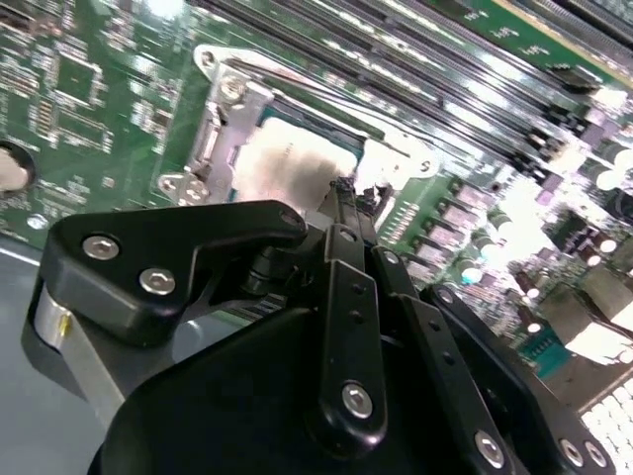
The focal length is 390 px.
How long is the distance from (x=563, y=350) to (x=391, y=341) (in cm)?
15.0

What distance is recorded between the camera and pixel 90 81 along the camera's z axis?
15.1cm

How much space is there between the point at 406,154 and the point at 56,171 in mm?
150

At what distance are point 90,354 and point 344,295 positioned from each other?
0.164 feet

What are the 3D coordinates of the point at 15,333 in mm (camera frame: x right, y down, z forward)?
(-127, 42, 165)

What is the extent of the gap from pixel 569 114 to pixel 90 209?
200mm

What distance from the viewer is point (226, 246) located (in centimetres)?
9.2

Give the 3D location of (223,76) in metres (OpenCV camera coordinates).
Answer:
(-0.034, -0.058, 0.144)

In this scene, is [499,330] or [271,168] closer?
[271,168]

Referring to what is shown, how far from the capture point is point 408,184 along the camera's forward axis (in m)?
0.165

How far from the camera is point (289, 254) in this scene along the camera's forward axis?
0.358ft

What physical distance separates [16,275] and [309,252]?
0.490ft

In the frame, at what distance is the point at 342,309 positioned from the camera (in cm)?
8.2

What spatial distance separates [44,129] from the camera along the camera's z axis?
16.1cm

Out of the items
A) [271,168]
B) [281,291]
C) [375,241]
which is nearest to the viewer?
[281,291]

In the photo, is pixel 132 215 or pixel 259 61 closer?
pixel 132 215

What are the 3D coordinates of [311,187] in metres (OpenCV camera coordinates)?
(-0.002, -0.020, 0.160)

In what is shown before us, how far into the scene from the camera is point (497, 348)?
4.03 inches

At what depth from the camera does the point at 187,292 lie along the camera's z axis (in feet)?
0.241

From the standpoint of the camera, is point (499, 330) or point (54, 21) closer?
point (54, 21)

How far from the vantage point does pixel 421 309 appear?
9.6 cm

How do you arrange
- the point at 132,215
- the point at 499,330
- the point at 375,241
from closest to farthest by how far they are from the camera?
the point at 132,215, the point at 375,241, the point at 499,330

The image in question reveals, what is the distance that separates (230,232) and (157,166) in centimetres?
9.0
